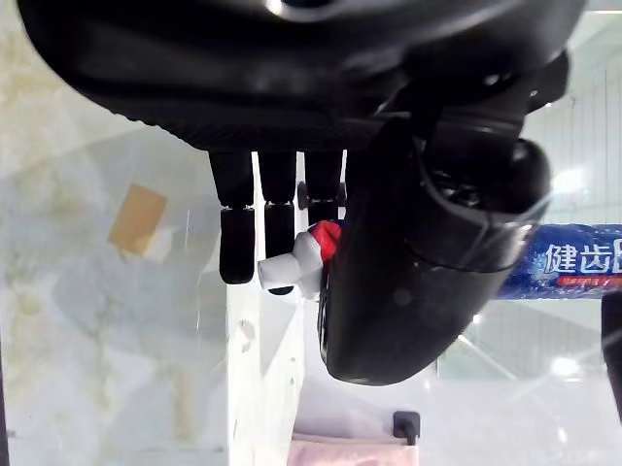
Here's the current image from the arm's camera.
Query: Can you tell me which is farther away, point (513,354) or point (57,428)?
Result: point (513,354)
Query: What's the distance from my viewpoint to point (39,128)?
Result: about 175 millimetres
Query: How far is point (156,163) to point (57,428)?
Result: about 168 millimetres
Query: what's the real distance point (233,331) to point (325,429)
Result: about 614 millimetres
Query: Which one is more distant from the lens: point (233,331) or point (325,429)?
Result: point (325,429)
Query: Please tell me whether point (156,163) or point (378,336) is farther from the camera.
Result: point (156,163)
